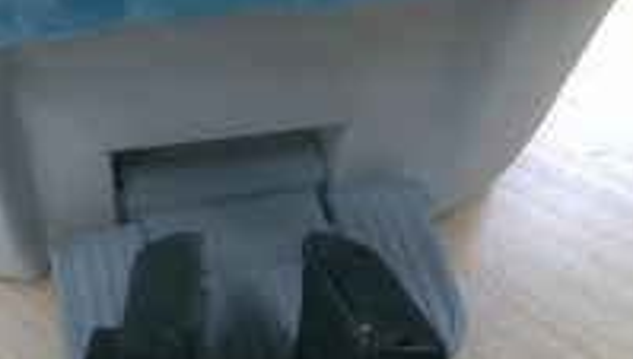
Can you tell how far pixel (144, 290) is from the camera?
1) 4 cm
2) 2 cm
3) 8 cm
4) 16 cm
3) 8 cm

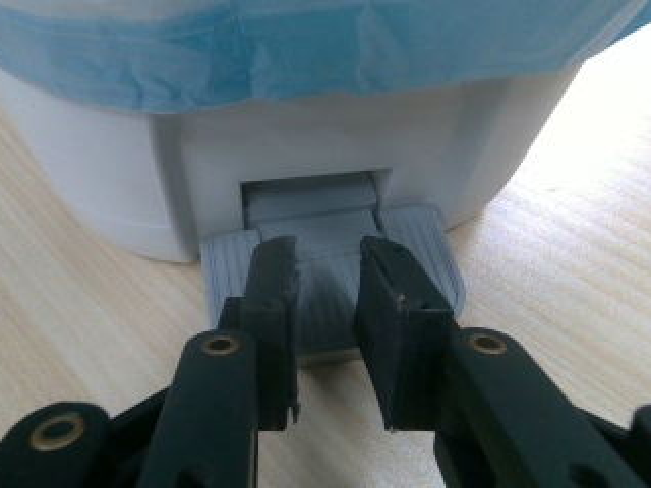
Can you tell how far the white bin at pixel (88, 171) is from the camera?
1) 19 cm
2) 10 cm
2) 10 cm

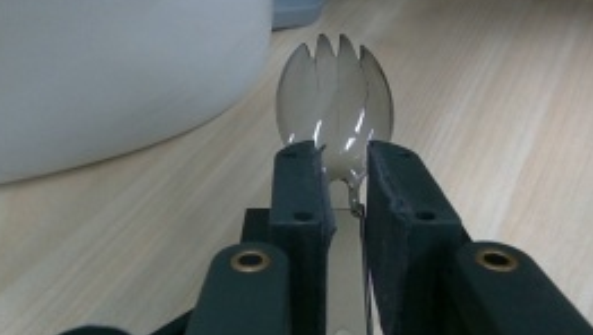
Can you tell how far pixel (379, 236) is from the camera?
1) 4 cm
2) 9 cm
2) 9 cm

